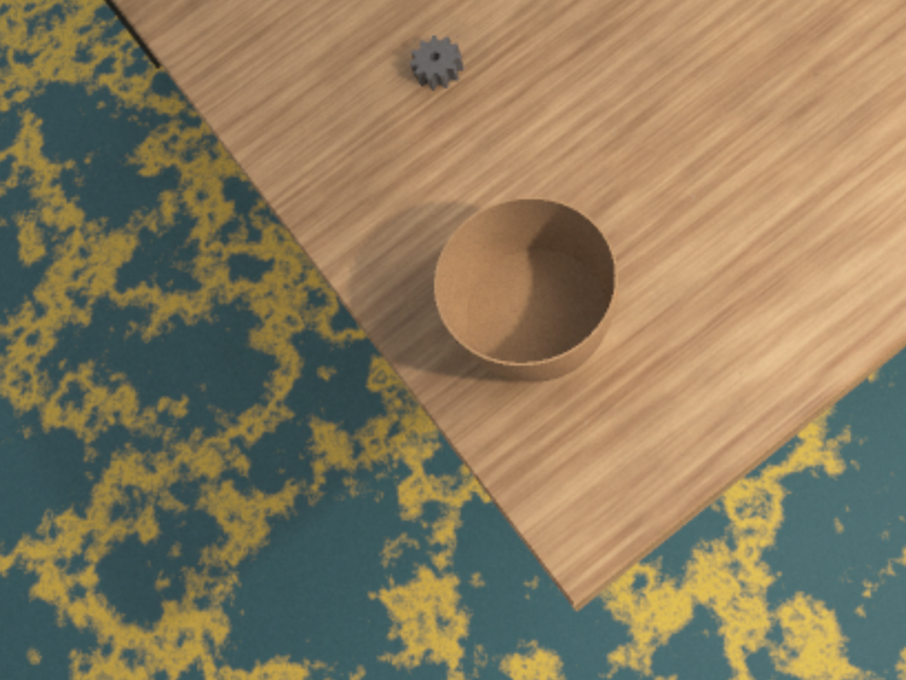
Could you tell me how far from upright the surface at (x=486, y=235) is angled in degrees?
8
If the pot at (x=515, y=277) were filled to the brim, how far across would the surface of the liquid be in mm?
106
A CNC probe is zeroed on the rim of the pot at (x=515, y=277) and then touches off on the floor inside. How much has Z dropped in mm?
55
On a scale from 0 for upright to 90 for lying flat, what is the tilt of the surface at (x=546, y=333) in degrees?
90
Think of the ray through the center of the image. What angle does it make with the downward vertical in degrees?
23
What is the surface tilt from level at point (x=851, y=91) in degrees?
0
